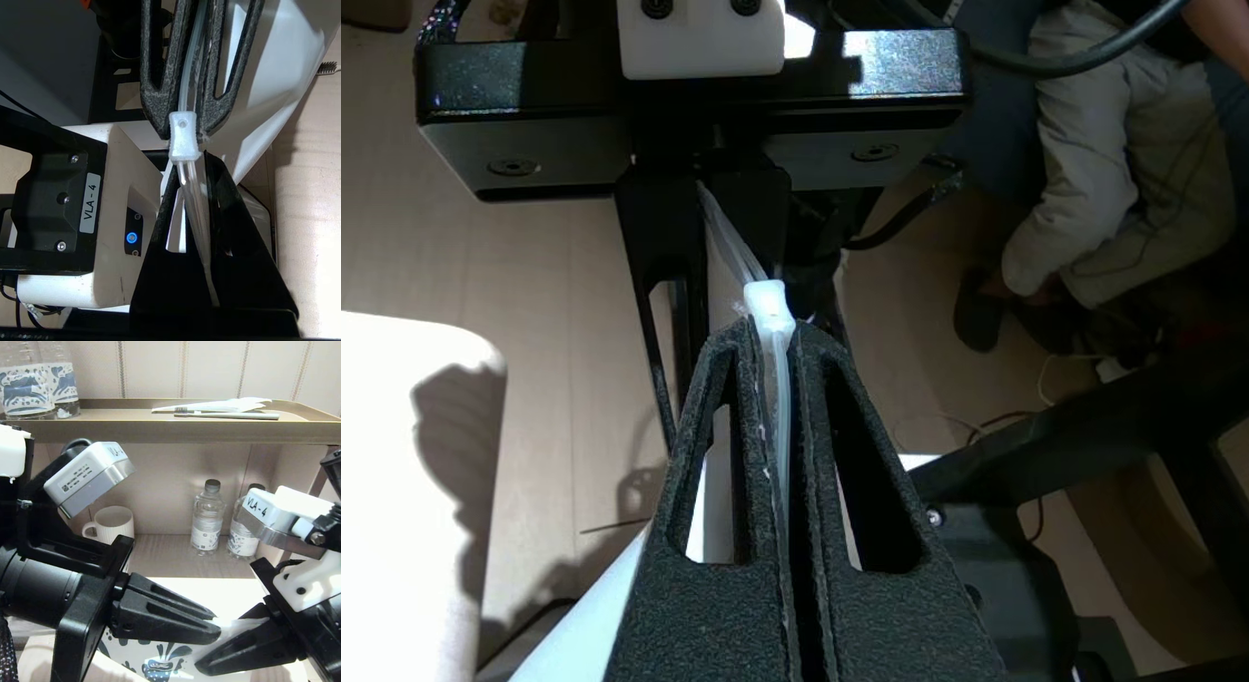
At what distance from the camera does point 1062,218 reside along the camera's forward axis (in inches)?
58.06

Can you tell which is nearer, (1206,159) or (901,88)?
(901,88)

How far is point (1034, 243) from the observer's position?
1543 mm

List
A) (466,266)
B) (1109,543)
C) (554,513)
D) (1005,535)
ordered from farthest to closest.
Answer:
(1109,543)
(466,266)
(554,513)
(1005,535)

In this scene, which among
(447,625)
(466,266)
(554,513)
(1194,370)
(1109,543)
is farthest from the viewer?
(1109,543)

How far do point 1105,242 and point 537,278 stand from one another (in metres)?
1.13

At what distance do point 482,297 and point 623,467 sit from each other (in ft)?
1.39

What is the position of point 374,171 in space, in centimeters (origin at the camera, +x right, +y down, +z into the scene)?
(-83.8, -34.1, 136.5)

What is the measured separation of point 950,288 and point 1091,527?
638 millimetres

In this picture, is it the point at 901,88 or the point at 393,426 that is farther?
the point at 393,426

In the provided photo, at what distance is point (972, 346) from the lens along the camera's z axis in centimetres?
175.2

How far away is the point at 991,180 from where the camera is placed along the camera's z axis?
1662 millimetres

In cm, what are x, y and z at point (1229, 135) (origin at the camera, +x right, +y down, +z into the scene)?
(79.1, -37.6, 144.5)

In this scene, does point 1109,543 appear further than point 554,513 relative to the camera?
Yes

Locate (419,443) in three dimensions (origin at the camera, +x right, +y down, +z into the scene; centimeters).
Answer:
(-19.0, 5.1, 34.3)

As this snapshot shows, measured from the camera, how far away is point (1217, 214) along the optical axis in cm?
146.1

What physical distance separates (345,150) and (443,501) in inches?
52.96

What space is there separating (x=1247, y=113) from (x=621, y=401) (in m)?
1.25

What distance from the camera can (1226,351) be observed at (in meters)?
0.22

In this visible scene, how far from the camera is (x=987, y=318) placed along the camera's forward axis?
1.76 m

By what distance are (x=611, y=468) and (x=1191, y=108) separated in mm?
1245

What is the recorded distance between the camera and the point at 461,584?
1.045 ft

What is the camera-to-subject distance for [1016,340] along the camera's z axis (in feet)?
6.08
